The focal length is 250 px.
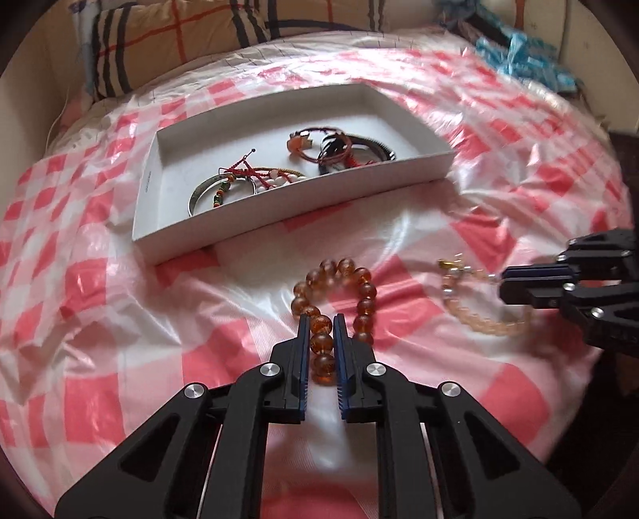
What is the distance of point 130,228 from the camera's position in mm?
182

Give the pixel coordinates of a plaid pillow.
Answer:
[191, 36]

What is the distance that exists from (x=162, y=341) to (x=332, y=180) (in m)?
0.167

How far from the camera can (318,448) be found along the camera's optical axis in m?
0.084

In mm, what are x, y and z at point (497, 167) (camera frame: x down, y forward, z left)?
(-110, 220, -212)

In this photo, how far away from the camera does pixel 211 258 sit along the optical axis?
17.4 centimetres

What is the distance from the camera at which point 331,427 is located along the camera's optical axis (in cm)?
9.1

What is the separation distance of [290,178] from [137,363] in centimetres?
19.0

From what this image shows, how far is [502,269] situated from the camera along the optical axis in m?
0.151

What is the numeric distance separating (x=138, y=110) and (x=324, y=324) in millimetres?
604

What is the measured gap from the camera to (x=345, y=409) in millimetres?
67

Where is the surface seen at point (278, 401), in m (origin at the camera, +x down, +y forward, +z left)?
(0.045, 0.068, 0.012)

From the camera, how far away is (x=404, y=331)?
0.131 metres

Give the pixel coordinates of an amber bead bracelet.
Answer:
(361,286)

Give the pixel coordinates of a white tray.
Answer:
(288,208)

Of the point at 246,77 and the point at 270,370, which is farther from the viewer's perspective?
the point at 246,77

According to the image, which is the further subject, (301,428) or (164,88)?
(164,88)

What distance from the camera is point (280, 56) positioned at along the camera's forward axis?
0.520 m

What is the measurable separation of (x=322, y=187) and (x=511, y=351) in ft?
0.560

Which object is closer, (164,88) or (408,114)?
(408,114)
